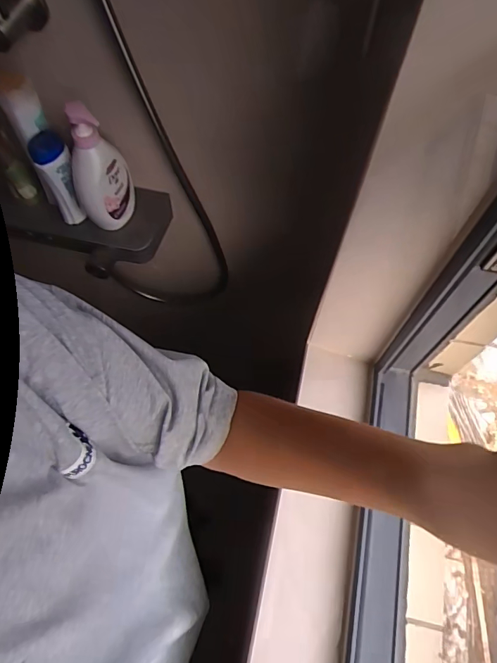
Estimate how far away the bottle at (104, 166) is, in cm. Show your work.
Opposite edges: (76, 101), (116, 230)
True size ≈ 20.8 cm
Size in pixels = √((116 − 76)² + (230 − 101)²) = 135 px
Focal length ≈ 430 px
Depth = focal length × true size / size in pixels = 430 × 20.8 / 135 = 66.3 cm
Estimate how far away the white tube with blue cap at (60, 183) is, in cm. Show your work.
Opposite edges: (39, 131), (79, 224)
True size ≈ 16.3 cm
Size in pixels = √((79 − 39)² + (224 − 131)²) = 101 px
Depth = focal length × true size / size in pixels = 430 × 16.3 / 101 = 69.4 cm
